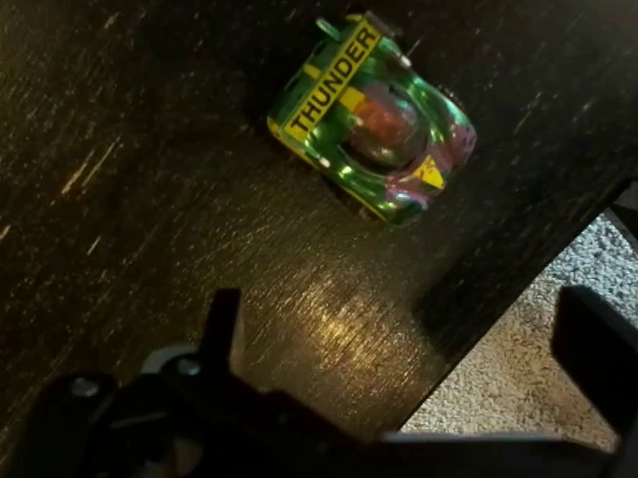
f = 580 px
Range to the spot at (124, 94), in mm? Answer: 233 mm
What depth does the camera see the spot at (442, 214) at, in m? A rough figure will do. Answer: 0.27 m
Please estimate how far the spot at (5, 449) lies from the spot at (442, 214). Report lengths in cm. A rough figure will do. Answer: 23 cm
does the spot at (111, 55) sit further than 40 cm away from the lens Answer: No
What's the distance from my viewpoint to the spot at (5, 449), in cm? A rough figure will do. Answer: 26 cm
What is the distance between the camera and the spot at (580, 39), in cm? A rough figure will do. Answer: 26 cm
